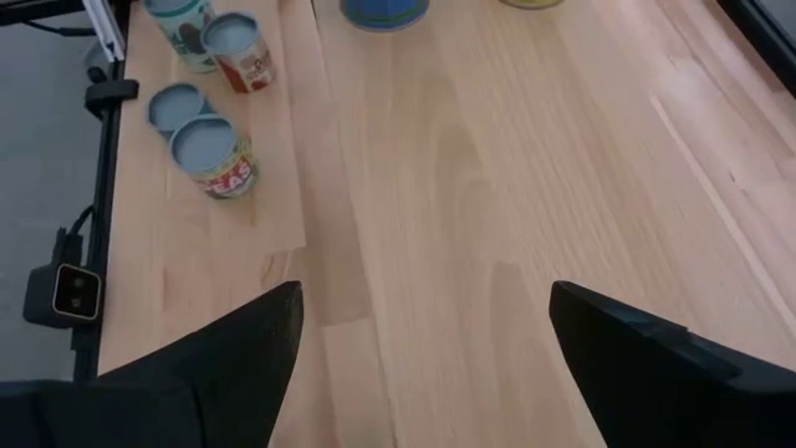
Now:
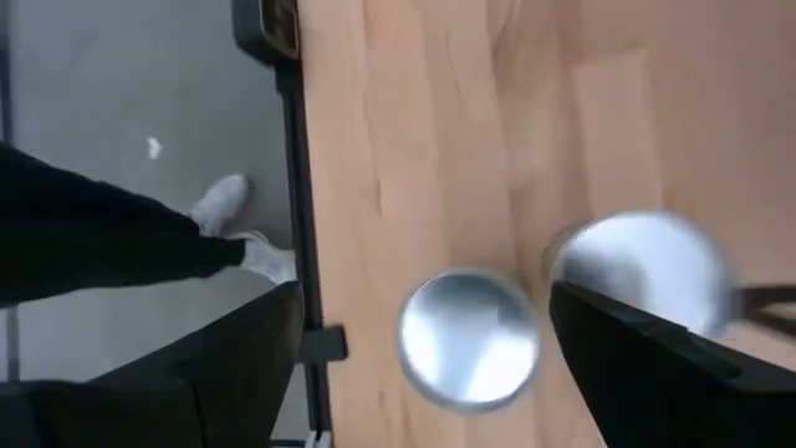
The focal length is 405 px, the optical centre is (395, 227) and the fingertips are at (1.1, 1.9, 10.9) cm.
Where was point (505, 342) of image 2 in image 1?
out of view
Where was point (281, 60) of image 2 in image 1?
[78, 323]
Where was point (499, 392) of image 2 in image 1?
out of view
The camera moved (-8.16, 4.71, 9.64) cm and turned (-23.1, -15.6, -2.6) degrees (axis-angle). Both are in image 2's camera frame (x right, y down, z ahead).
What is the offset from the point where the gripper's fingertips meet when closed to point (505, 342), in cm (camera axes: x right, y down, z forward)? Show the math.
Same point in image 1: out of view, so can't triangulate
Estimated depth ≈ 17.8 cm
Right of the camera = (x − centre x) × depth / focal length = (505 − 395) × 17.8 / 405 = 4.8 cm
Down from the camera = (y − centre y) × depth / focal length = (342 − 227) × 17.8 / 405 = 5.1 cm
Offset = (right, down, depth) − fingertips = (4.8, 5.1, 17.8) − (1.1, 1.9, 10.9) = (3.7, 3.2, 6.9) cm
Between the fingers? no
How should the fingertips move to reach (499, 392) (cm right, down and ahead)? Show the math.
Same point in image 1: out of view, so can't triangulate
Estimated depth ≈ 17.7 cm
Right of the camera = (x − centre x) × depth / focal length = (499 − 395) × 17.7 / 405 = 4.5 cm
Down from the camera = (y − centre y) × depth / focal length = (392 − 227) × 17.7 / 405 = 7.2 cm
Offset = (right, down, depth) − fingertips = (4.5, 7.2, 17.7) − (1.1, 1.9, 10.9) = (3.4, 5.3, 6.8) cm
Between the fingers? no
